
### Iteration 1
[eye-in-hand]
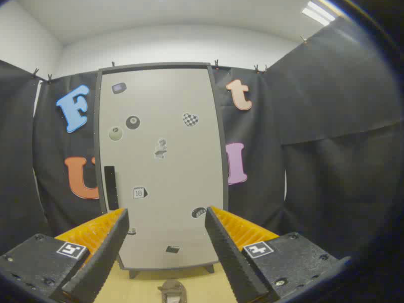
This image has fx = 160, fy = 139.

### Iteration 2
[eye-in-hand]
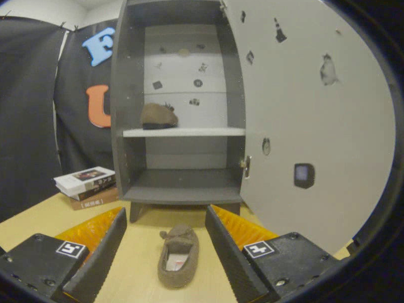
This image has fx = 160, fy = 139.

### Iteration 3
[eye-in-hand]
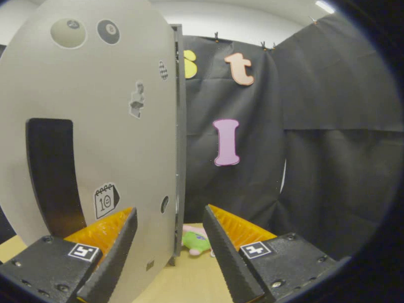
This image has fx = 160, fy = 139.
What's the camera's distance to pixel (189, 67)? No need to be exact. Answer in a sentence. By my estimate, pixel (189, 67) is 35 inches from the camera.
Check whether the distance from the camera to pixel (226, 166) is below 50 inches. yes
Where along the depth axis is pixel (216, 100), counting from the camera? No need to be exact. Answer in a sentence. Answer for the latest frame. The camera sees pixel (216, 100) at a depth of 36 inches.
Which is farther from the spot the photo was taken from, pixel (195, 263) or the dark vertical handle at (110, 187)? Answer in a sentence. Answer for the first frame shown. Between pixel (195, 263) and the dark vertical handle at (110, 187), the object deeper in the scene is pixel (195, 263).
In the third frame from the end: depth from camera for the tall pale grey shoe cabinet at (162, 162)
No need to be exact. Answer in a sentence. Looking through the camera, the tall pale grey shoe cabinet at (162, 162) is about 19 inches away.
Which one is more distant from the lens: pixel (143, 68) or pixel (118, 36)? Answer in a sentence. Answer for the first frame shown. Depth comparison of pixel (143, 68) and pixel (118, 36): the farther is pixel (118, 36).
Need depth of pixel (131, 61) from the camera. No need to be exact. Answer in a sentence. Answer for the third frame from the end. The depth of pixel (131, 61) is 48 inches.
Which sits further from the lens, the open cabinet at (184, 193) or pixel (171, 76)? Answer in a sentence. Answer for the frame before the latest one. In terms of distance to the camera, between pixel (171, 76) and the open cabinet at (184, 193) the larger belongs to pixel (171, 76).
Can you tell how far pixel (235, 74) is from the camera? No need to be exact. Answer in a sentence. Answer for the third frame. In camera coordinates, pixel (235, 74) has a depth of 36 inches.
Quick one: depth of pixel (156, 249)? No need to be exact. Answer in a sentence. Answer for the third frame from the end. The distance between the lens and pixel (156, 249) is 18 inches.
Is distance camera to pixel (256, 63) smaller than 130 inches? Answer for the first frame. yes
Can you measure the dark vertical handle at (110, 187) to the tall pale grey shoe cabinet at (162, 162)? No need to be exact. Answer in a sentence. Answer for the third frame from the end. The actual distance between the dark vertical handle at (110, 187) and the tall pale grey shoe cabinet at (162, 162) is close to 7 inches.
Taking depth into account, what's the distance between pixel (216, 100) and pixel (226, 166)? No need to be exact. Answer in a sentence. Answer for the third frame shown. The actual distance between pixel (216, 100) and pixel (226, 166) is close to 18 inches.
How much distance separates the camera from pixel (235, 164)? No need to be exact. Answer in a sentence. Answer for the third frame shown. Along the camera's viewing axis, pixel (235, 164) is 38 inches out.
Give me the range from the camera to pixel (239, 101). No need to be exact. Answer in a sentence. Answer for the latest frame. The camera sees pixel (239, 101) at a depth of 37 inches.
